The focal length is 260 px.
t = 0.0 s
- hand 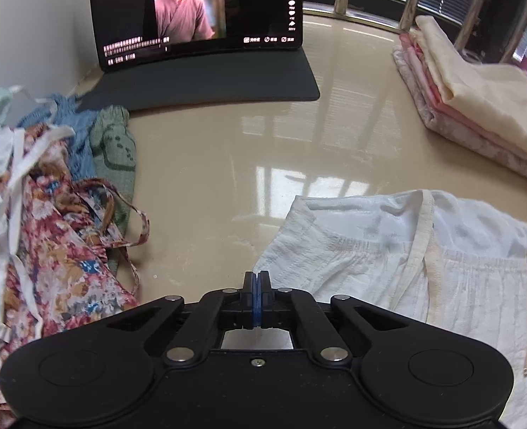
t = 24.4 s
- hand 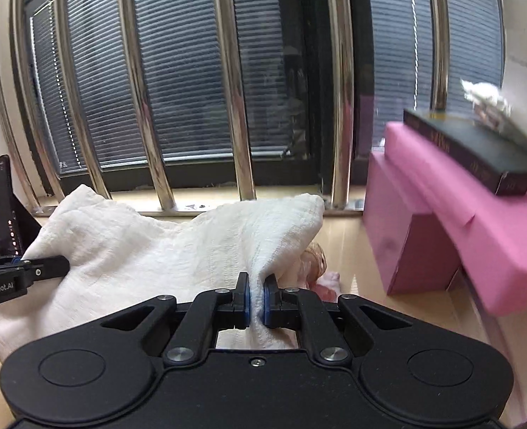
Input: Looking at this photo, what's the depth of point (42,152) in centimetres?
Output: 34.9 centimetres
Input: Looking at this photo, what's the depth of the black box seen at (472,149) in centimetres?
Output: 13.5 centimetres
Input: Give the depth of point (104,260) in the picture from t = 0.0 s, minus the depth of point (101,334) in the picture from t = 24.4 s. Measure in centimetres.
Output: 8.9 centimetres
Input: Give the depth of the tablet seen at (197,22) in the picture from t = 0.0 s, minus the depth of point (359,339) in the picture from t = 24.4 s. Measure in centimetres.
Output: 19.2 centimetres
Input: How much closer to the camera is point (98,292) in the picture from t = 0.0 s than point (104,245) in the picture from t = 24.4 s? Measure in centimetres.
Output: 6.3 centimetres
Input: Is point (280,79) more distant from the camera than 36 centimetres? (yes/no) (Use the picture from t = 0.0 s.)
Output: no
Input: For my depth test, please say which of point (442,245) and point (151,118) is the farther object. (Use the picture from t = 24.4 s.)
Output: point (151,118)
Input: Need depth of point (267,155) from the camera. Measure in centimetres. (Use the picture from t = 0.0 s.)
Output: 21.4 centimetres
